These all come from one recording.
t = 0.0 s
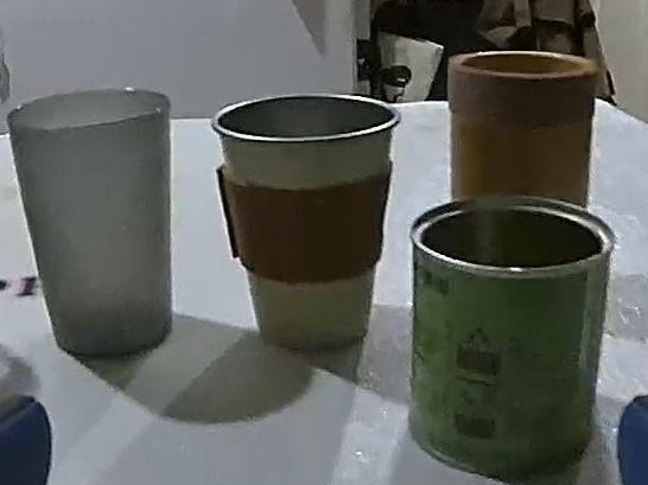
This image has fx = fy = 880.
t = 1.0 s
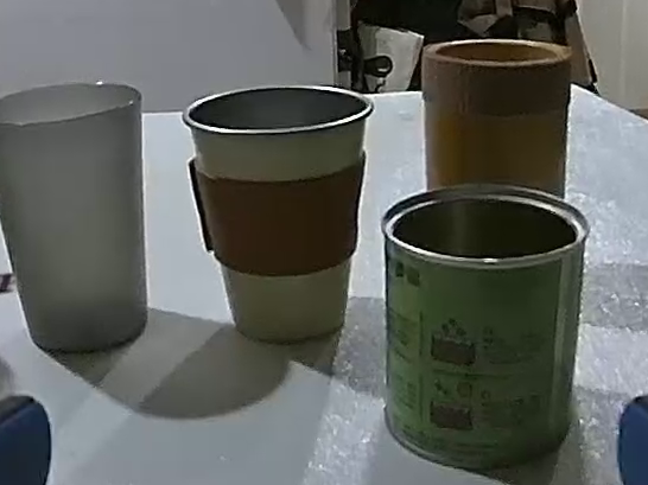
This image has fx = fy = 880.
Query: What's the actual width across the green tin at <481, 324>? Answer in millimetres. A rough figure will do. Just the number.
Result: 68
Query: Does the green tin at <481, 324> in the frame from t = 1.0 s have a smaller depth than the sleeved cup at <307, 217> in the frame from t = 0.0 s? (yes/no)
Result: yes
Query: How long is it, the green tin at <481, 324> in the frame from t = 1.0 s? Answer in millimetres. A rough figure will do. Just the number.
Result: 109
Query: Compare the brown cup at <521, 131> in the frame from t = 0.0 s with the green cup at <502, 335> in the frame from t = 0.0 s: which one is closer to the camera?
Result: green cup
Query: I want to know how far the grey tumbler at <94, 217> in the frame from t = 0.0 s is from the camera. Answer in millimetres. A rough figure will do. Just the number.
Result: 371
